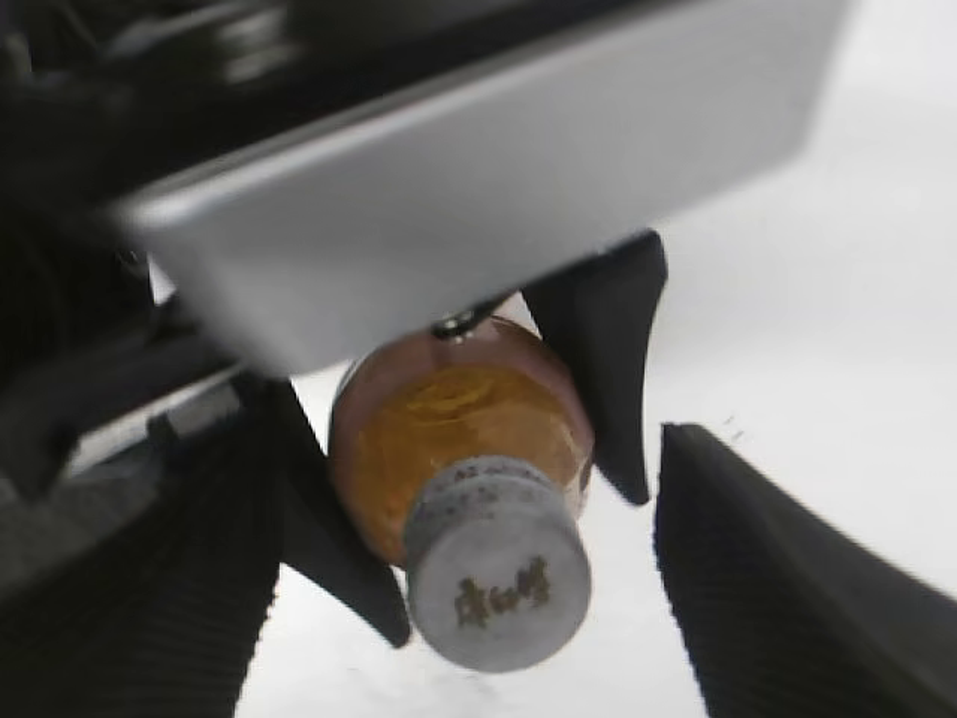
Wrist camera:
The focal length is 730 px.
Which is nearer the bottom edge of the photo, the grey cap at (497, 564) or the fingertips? The grey cap at (497, 564).
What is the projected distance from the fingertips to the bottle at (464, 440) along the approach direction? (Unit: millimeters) About 19 mm.
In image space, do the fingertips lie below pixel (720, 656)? No.
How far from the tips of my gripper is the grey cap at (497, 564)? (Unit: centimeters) About 1.3 cm.
